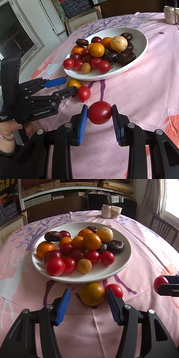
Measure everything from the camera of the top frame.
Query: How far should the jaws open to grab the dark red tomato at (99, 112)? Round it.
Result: About 0.03 meters.
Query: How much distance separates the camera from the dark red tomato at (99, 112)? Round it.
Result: Close to 0.11 meters.
